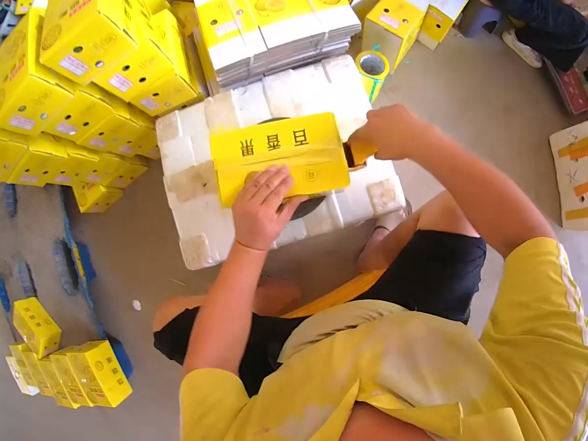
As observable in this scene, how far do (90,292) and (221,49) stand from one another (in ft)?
3.729

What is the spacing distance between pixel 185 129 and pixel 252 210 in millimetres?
379

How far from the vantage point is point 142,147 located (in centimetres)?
82.5

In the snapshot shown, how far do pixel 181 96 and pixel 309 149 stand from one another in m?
0.411

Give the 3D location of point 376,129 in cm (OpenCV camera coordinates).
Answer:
(13.8, -14.8, 44.5)

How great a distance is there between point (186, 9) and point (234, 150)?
771mm

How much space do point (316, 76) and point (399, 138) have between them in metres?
0.376

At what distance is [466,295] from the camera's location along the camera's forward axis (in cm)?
47.3

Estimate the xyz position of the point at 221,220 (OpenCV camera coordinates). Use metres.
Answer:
(-0.181, 0.003, 0.708)

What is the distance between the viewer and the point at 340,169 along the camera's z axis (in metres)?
0.503

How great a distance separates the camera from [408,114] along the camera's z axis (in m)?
0.401

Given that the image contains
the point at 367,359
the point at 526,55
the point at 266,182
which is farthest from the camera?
the point at 526,55

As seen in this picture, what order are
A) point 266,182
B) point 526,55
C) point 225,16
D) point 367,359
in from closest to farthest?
1. point 367,359
2. point 266,182
3. point 225,16
4. point 526,55

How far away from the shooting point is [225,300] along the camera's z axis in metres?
0.451

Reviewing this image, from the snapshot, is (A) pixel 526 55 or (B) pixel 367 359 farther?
(A) pixel 526 55

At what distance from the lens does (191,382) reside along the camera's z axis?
340 millimetres

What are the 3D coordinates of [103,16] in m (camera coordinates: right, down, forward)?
(-0.306, -0.316, 0.292)

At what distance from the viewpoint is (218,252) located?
705mm

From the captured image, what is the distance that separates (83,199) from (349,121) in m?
0.953

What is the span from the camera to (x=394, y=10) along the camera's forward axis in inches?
26.47

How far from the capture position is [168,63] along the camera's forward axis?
0.530 meters

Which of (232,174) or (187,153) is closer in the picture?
(232,174)
